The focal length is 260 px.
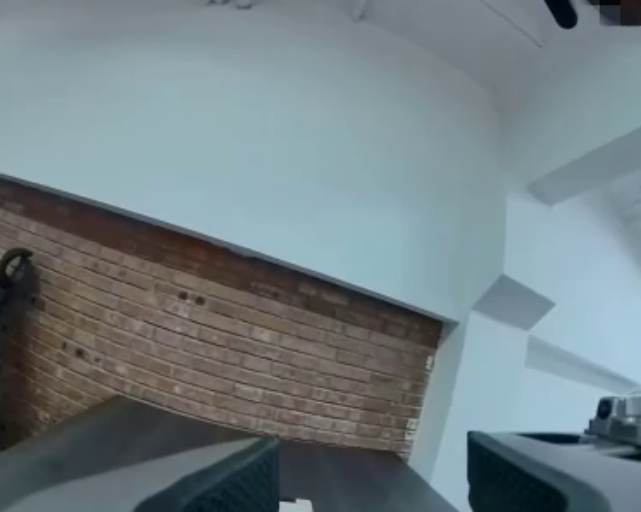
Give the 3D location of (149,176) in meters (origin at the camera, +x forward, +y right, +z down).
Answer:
(0.952, -0.659, -0.319)

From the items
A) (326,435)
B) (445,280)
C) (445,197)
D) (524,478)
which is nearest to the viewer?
(524,478)

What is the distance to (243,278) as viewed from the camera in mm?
1046

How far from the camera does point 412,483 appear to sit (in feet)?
2.11

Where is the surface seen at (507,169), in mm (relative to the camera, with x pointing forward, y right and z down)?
(1094, 905, -475)

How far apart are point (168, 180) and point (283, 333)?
740mm

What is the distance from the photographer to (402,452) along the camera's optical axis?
0.93m

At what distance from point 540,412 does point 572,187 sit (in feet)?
4.52

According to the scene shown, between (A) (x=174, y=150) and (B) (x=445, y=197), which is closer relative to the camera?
(A) (x=174, y=150)

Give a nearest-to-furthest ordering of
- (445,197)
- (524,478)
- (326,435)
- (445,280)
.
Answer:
(524,478) < (326,435) < (445,280) < (445,197)

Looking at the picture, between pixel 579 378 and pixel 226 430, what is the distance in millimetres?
2310

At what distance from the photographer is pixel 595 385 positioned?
119.5 centimetres

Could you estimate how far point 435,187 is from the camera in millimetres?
1156

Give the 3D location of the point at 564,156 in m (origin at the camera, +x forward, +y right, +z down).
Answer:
(0.830, 1.023, -0.501)

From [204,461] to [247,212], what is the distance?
38.17 inches

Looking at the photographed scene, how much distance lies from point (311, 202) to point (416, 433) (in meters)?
1.12

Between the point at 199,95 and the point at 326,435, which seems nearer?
the point at 326,435

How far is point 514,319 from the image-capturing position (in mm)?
964

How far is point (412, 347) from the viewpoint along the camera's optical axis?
1.07 m

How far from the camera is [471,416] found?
2.711 ft

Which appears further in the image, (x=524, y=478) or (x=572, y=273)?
(x=572, y=273)

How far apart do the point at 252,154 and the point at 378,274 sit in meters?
0.69

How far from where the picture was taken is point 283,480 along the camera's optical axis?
0.58 meters
